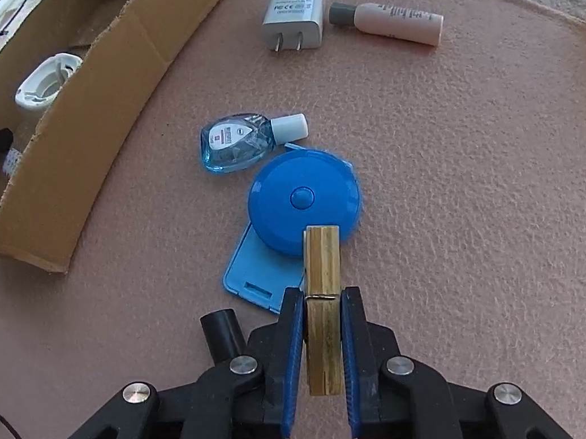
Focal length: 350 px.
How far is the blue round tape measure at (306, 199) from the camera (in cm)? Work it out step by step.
Actual span: about 4.9 cm
Endpoints: (250, 218), (357, 183)
Span in pixels = sqrt((357 - 250)^2 + (218 - 183)^2) = 113 px
Depth = focal length * actual span / span in pixels = 350 * 4.9 / 113 = 15.2 cm
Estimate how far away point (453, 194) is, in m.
0.16
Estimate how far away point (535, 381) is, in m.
0.13
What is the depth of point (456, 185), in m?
0.16
